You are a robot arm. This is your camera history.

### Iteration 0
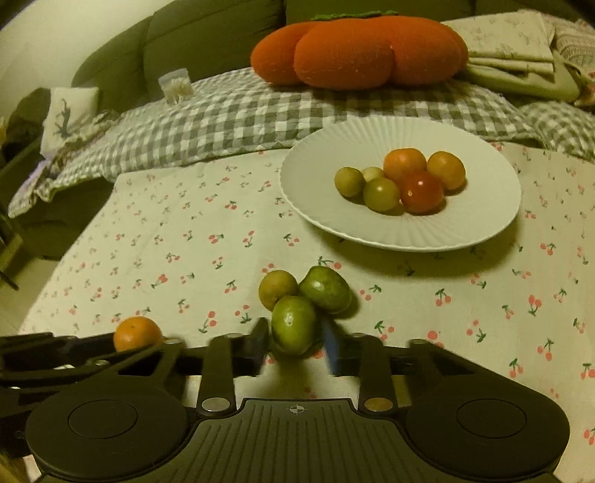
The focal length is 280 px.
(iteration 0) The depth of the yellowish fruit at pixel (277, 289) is 17.0 cm.

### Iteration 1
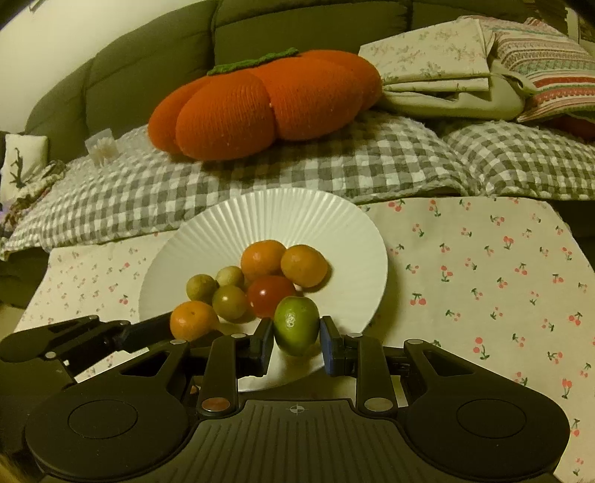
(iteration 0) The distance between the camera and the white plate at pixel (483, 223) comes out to 15.9 cm.
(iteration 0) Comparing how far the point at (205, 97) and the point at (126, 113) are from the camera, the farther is the point at (126, 113).

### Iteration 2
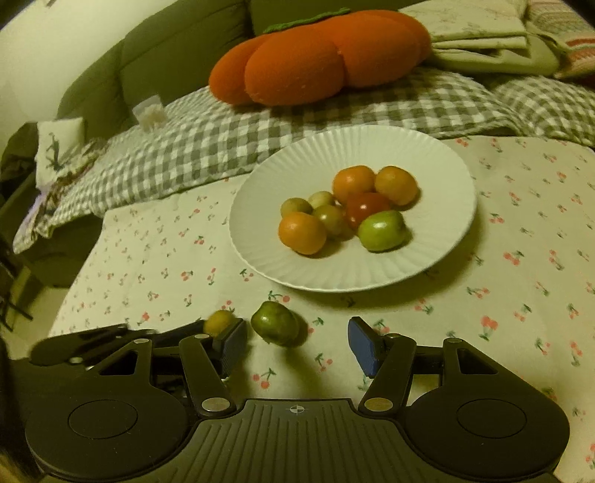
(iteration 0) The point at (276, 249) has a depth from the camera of 22.0 cm.

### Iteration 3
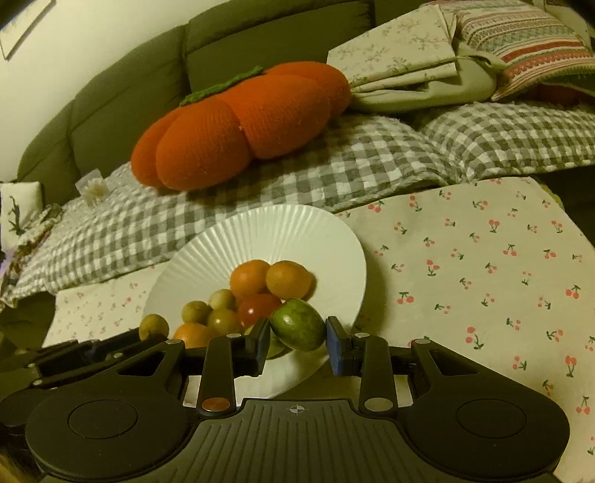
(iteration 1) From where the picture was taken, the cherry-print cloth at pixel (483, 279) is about 20.7 cm away.
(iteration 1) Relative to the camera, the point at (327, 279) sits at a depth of 22.3 cm.
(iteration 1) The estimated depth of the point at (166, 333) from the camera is 17.7 cm.
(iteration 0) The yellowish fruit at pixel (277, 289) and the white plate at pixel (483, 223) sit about 14.7 cm from each other.
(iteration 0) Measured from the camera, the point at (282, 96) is 34.7 cm away.
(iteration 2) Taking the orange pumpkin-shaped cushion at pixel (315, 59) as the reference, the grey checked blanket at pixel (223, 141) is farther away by 9.4 cm.
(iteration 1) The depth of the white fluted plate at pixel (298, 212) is 27.1 cm.
